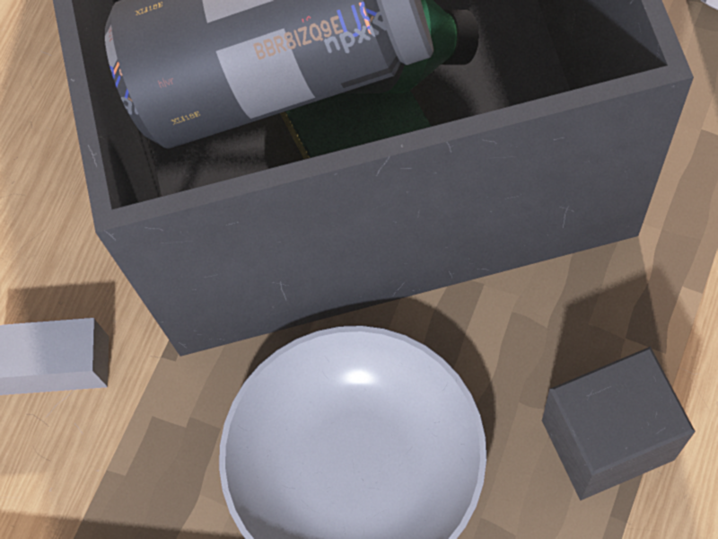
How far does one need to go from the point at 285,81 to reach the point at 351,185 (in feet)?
0.176

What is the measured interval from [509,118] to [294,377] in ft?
0.656

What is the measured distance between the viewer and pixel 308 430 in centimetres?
64.5

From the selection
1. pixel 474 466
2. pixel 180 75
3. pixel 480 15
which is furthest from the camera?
pixel 480 15

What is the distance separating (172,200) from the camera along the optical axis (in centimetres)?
51.5

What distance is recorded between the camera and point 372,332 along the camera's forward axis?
0.636 m

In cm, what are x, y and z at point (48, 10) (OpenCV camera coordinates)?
(-19.2, -16.0, 76.1)

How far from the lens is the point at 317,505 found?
0.630m

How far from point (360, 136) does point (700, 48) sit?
21.2 cm

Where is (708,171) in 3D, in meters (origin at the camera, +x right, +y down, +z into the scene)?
(0.196, -0.055, 0.687)

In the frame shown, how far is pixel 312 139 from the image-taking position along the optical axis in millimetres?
670

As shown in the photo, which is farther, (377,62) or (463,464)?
(463,464)

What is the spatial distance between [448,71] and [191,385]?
0.236 m

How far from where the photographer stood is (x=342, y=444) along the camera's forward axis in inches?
25.24

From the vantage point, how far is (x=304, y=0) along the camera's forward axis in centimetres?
51.8

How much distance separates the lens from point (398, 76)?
0.638m
